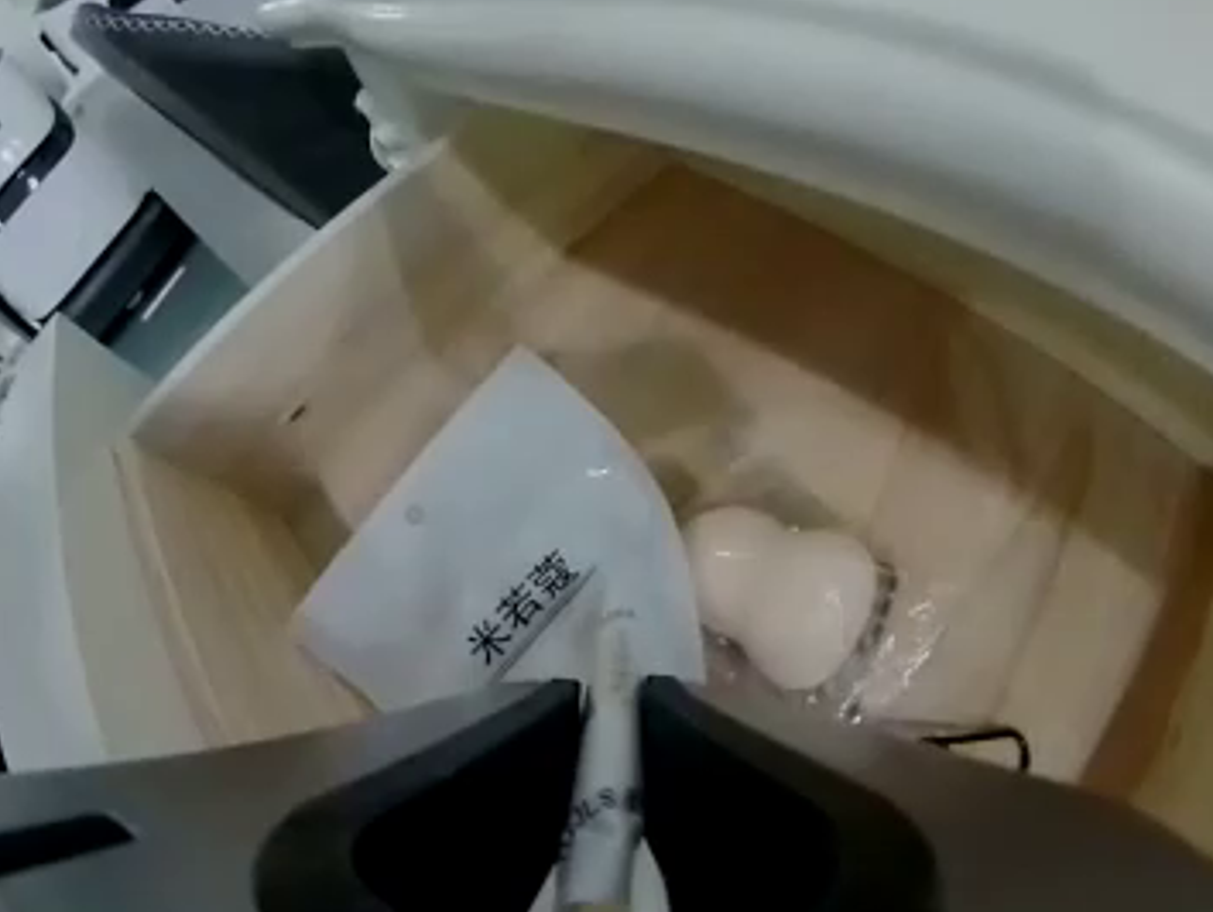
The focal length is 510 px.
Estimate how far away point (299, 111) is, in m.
0.27
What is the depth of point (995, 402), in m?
0.16
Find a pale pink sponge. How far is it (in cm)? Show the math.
Location: (786, 591)
Endpoints: (756, 666), (794, 527)
Span in the image = √((794 − 756)² + (666 − 527)²) = 144 px
True span ≈ 3.9 cm
Depth = focal length × true span / span in the image = 510 × 3.9 / 144 = 13.8 cm
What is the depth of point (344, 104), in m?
0.28
